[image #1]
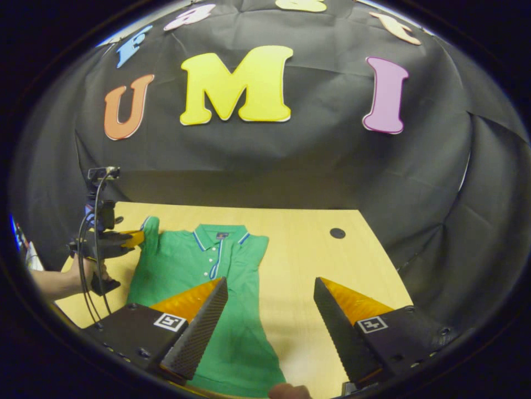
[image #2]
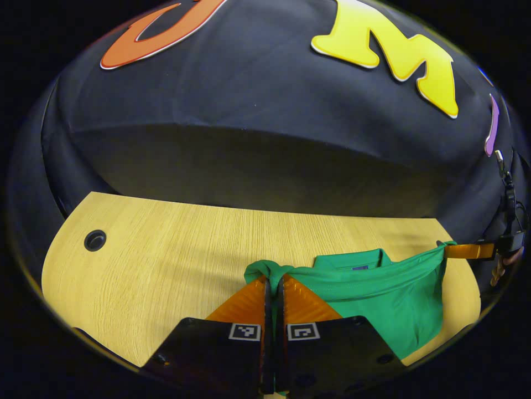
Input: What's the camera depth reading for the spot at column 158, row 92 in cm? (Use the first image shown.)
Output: around 41.6 cm
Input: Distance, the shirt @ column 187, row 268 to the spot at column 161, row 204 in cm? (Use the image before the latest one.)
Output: around 40.7 cm
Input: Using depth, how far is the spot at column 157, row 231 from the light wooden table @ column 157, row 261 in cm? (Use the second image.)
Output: around 7.0 cm
